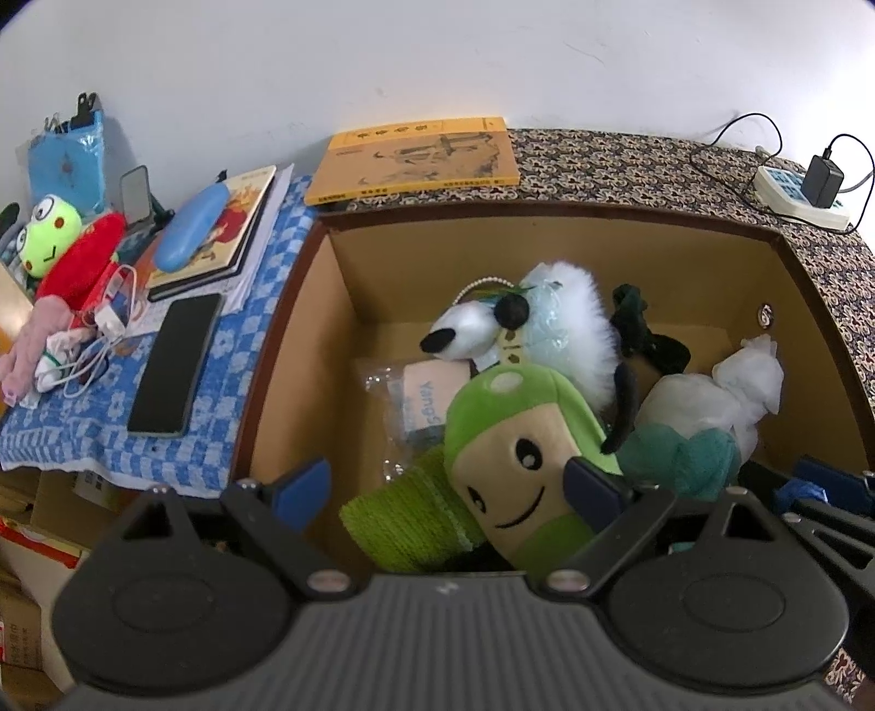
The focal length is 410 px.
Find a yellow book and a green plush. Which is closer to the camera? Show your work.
Yellow book: at (387, 159), depth ~ 46.1 cm
Green plush: at (514, 425), depth ~ 16.2 cm
Comparison: 16.2 < 46.1
Closer to the camera: green plush
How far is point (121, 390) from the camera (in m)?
0.329
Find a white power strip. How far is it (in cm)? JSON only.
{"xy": [779, 188], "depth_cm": 36.8}
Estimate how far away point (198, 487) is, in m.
0.277
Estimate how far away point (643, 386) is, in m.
0.264
